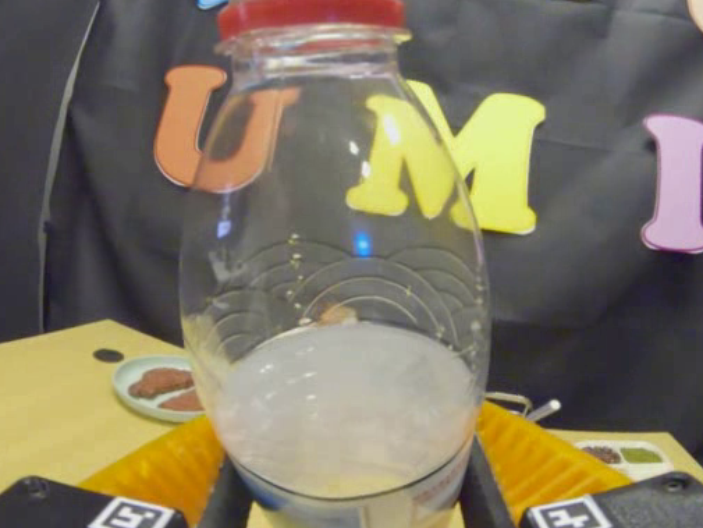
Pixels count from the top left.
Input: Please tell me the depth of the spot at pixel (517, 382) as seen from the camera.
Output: 75.8 centimeters
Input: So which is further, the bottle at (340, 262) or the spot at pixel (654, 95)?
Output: the spot at pixel (654, 95)
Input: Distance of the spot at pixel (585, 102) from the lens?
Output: 73.8 centimeters
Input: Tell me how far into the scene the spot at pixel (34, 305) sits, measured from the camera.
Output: 96.3 centimeters
